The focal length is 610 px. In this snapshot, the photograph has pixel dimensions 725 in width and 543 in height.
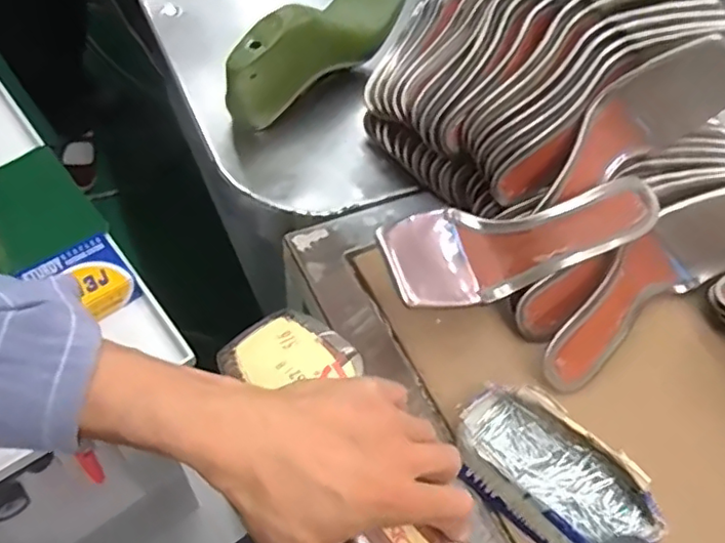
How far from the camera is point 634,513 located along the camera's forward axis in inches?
15.60

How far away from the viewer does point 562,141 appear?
1.608 feet

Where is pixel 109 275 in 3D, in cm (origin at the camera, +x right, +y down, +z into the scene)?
(-24.2, 0.4, 57.4)

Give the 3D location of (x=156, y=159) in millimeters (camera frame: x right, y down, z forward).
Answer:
(-539, -293, 1581)

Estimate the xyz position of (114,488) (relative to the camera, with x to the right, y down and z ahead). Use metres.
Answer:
(-0.327, 0.286, 0.784)

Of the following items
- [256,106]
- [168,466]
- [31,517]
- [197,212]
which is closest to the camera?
[256,106]

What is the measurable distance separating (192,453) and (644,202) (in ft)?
1.258

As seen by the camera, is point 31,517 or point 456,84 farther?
point 31,517

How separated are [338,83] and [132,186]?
3.407 ft

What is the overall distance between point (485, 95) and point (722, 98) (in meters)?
0.186

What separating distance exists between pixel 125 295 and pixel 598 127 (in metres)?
0.447

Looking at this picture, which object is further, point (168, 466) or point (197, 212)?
point (197, 212)

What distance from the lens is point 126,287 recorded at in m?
0.573

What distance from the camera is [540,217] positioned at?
466 mm

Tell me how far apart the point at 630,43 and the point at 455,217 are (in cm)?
20.3

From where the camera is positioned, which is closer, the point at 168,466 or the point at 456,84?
the point at 456,84

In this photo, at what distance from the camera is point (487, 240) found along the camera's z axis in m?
0.469

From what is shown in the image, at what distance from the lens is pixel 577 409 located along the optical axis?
0.443 meters

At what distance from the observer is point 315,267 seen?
51.2 centimetres

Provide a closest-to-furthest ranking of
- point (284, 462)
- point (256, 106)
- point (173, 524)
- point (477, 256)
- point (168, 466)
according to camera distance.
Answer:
1. point (284, 462)
2. point (477, 256)
3. point (256, 106)
4. point (168, 466)
5. point (173, 524)

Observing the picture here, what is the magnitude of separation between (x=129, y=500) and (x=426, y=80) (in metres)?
0.664

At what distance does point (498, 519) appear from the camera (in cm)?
40.2

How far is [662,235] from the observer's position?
0.501 metres
